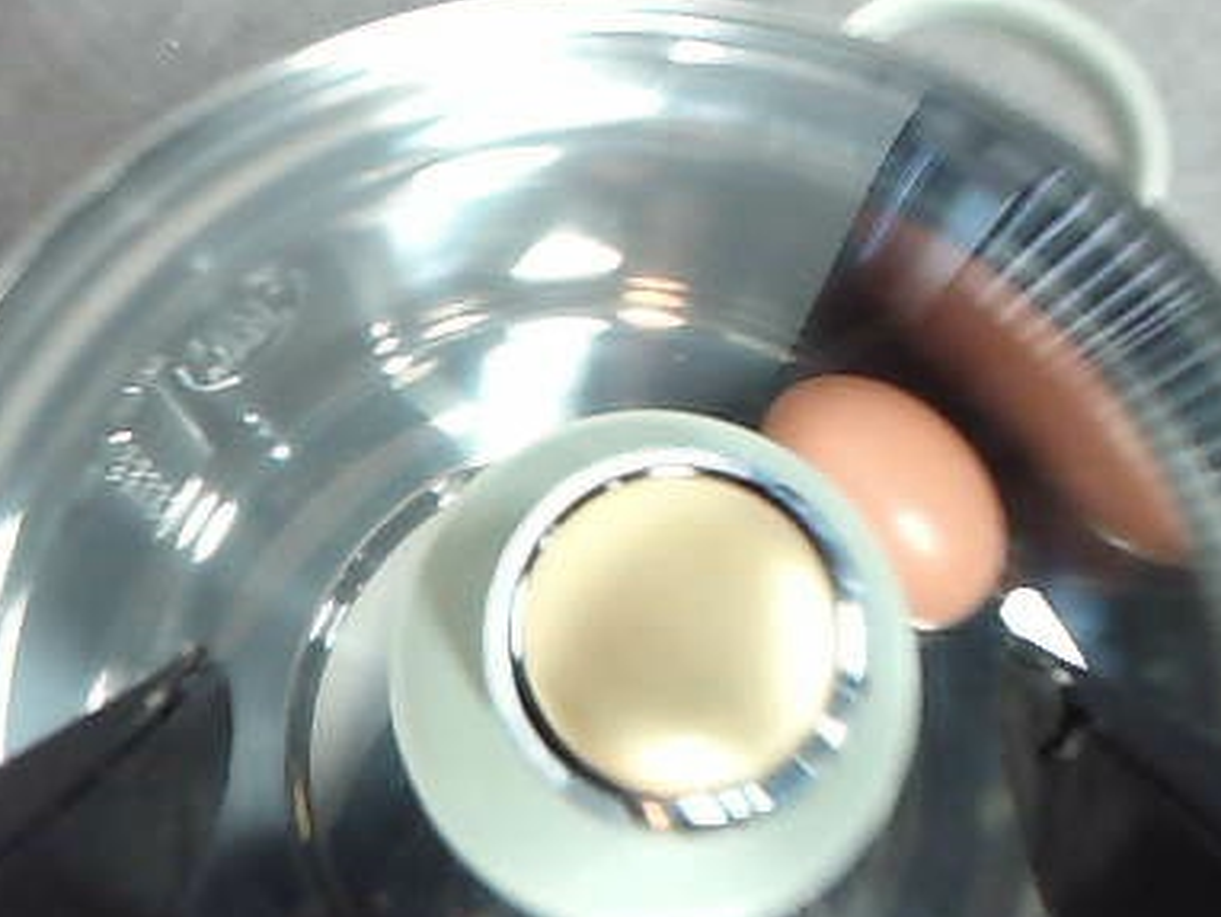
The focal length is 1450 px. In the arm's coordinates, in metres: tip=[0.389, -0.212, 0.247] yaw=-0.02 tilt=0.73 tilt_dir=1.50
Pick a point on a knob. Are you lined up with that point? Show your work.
Knob: at (672, 666)
Going straight down, the gripper lands at: (601, 751)
Offset right in the image ~ 0.008 m
Offset up in the image ~ 0.010 m
Image right, in the arm's axes = (cos(yaw), sin(yaw)) = (cos(-0.02), sin(-0.02)) = (1.000, -0.020)
Image up, in the arm's axes = (-sin(yaw), cos(yaw)) = (0.020, 1.000)
Move = offset right * image right + offset up * image up = 0.008 * (1.000, -0.020) + 0.010 * (0.020, 1.000) = (0.008, 0.010) m
New position = tip + move = (0.389, -0.212) + (0.008, 0.010) = (0.397, -0.202) m
Distance to move = sqrt(0.008**2 + 0.010**2) = 0.013 m
Lined up (within 0.02 m)? 0.013 < 0.02, so yes
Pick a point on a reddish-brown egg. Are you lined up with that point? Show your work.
Reddish-brown egg: at (896, 487)
Going straight down, the gripper lands at: (601, 751)
Offset right in the image ~ 0.062 m
Offset up in the image ~ 0.065 m
Image right, in the arm's axes = (cos(yaw), sin(yaw)) = (cos(-0.02), sin(-0.02)) = (1.000, -0.020)
Image up, in the arm's axes = (-sin(yaw), cos(yaw)) = (0.020, 1.000)
Move = offset right * image right + offset up * image up = 0.062 * (1.000, -0.020) + 0.065 * (0.020, 1.000) = (0.063, 0.064) m
New position = tip + move = (0.389, -0.212) + (0.063, 0.064) = (0.452, -0.148) m
Distance to move = sqrt(0.063**2 + 0.064**2) = 0.090 m
Lined up (within 0.02 m)? 0.090 >= 0.02, so no
